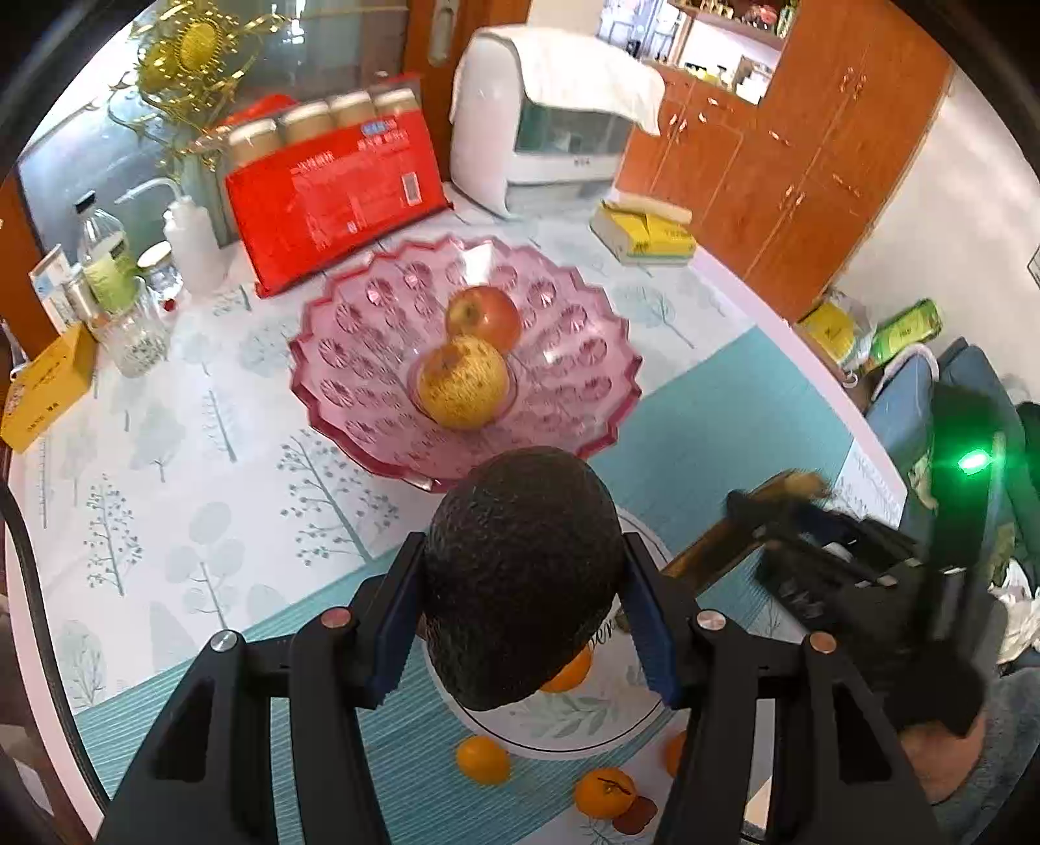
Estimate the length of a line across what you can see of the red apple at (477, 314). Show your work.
True span ≈ 6.9 cm
Edges: (447, 306), (522, 327)
Apparent span = √((522 - 447)² + (327 - 306)²) = 78 px
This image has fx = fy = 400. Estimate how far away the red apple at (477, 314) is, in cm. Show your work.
Distance from the camera = focal length × true span / apparent span = 400 × 6.9 / 78 = 35.4 cm
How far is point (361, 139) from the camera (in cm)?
33.5
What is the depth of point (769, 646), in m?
0.07
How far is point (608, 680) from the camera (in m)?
0.24
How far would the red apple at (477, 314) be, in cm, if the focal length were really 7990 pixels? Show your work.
Distance from the camera = focal length × true span / apparent span = 7990 × 6.9 / 78 = 706.8 cm
